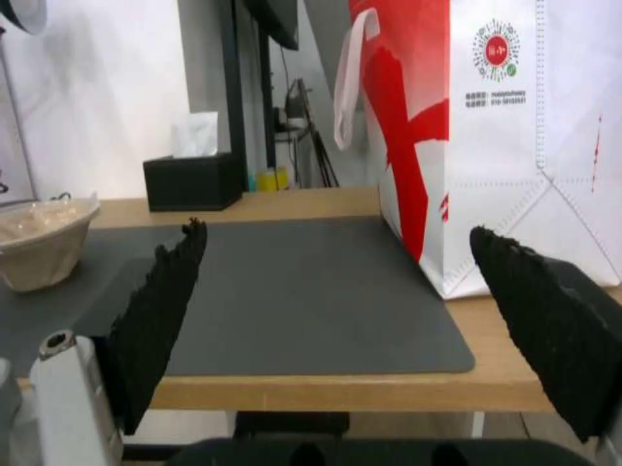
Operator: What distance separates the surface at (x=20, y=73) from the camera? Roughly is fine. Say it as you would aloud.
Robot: Ninety-two centimetres.
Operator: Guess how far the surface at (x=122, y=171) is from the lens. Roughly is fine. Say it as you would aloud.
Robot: Ninety-five centimetres.
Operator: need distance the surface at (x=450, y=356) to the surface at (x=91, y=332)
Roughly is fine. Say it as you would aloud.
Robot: Twenty-nine centimetres.
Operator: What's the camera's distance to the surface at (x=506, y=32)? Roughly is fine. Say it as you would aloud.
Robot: Thirty-one centimetres.
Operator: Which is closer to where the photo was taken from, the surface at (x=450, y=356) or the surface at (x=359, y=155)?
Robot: The surface at (x=450, y=356).
